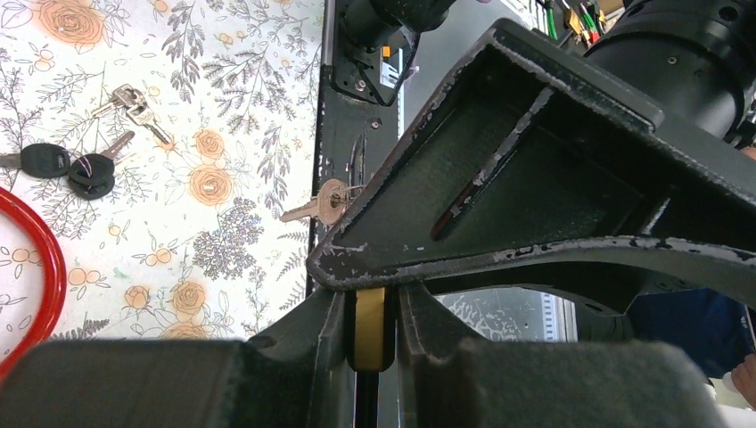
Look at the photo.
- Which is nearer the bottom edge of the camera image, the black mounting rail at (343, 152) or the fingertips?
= The fingertips
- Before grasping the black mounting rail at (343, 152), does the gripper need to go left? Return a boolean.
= True
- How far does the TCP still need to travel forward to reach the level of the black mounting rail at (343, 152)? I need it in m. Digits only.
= 0.281
